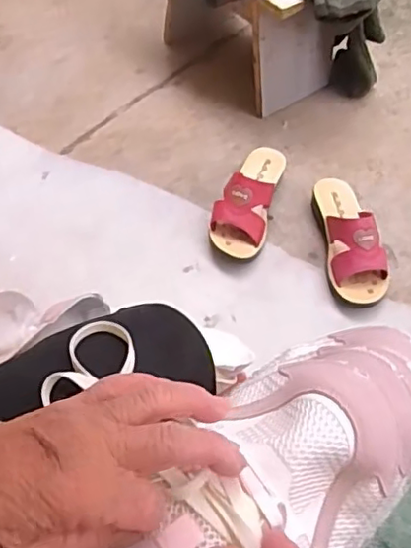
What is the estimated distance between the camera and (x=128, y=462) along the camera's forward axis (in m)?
0.27

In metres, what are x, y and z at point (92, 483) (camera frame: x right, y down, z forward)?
(-0.048, 0.089, 0.258)

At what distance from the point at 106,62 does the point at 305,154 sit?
43.5cm

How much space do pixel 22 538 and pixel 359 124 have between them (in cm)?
99.1

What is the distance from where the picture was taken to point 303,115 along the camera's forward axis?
1.11m

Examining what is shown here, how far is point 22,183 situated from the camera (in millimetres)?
1011

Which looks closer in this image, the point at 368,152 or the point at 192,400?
the point at 192,400

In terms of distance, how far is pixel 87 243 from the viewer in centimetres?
93.3

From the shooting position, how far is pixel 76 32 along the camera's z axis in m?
1.24

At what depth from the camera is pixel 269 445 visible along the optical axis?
0.32 meters

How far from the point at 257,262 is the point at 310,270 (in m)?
0.08

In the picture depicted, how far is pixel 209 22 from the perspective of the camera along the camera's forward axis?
1.19 meters

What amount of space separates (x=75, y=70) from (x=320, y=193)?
0.55 metres

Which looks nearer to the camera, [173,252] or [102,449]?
[102,449]

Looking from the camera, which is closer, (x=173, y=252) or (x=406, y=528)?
(x=406, y=528)

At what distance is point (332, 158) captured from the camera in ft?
3.43

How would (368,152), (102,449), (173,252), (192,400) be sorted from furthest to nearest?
(368,152) > (173,252) > (192,400) > (102,449)

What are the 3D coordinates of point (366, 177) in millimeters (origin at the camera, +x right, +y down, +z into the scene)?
(266, -159, 1020)

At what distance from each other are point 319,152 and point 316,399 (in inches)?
30.98

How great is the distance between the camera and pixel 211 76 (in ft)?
3.86

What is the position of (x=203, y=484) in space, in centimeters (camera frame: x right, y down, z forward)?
(-0.1, 10.5, 30.5)

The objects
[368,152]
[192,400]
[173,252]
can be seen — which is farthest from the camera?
[368,152]

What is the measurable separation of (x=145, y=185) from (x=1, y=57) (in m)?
0.46
